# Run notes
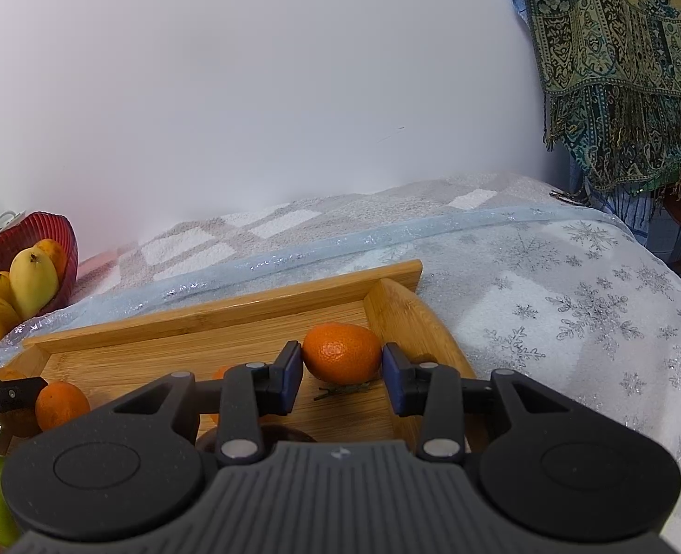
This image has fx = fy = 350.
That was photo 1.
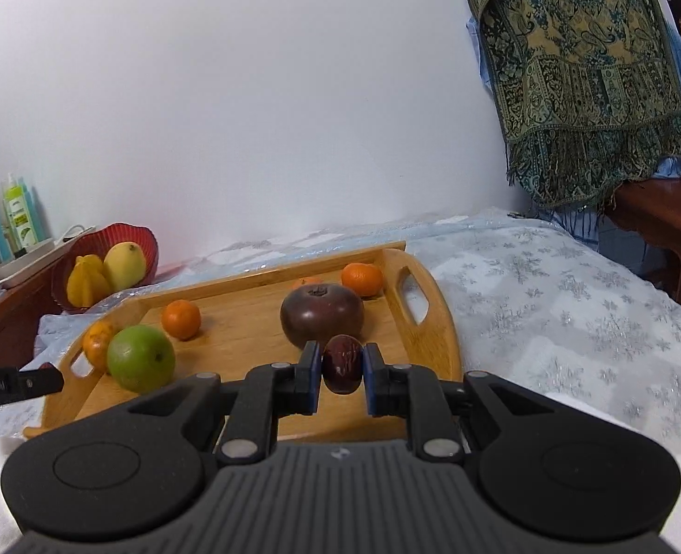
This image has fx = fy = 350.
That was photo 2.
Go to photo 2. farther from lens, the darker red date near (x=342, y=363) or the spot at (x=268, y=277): The spot at (x=268, y=277)
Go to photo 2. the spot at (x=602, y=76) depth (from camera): 18.0 inches
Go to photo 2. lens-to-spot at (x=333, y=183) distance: 26.5 inches
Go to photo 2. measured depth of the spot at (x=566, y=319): 9.8 inches
